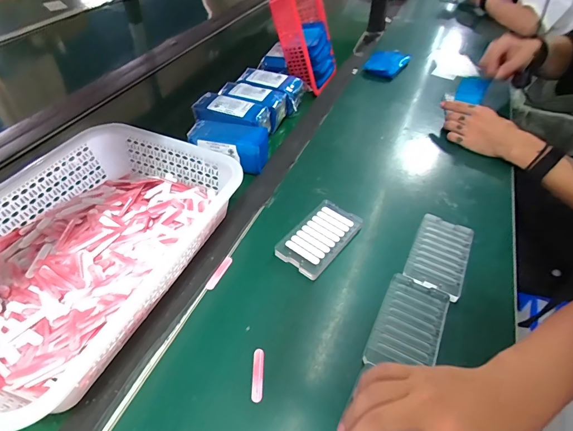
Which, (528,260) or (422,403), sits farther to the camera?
(528,260)

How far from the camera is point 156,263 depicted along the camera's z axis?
0.433m

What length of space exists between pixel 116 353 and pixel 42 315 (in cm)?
10.0

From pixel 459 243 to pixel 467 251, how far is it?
0.015 m

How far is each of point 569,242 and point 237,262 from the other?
677 millimetres

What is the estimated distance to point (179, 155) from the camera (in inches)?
19.77

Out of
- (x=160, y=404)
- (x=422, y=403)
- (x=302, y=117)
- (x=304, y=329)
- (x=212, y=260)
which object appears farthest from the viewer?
(x=302, y=117)

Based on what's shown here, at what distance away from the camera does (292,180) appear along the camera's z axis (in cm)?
57.1

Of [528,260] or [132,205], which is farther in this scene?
[528,260]

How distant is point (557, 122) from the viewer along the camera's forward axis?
3.213 feet

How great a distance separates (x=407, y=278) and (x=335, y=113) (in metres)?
0.431

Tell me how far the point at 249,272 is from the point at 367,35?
891mm

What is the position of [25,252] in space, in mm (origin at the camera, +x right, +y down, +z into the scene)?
(-321, 45, 424)

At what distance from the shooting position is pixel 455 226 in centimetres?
49.3

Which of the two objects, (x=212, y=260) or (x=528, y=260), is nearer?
(x=212, y=260)

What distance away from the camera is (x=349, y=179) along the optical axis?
0.572 m

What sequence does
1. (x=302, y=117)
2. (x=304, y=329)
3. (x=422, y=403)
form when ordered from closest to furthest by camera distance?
(x=422, y=403) → (x=304, y=329) → (x=302, y=117)

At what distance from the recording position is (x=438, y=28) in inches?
48.69

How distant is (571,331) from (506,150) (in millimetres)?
375

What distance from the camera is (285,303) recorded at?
41.0 cm

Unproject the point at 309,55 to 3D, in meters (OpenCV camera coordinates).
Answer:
(0.047, -0.333, 0.720)

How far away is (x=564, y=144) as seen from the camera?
101.4cm

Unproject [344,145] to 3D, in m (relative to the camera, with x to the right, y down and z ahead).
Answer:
(0.109, -0.130, 0.643)
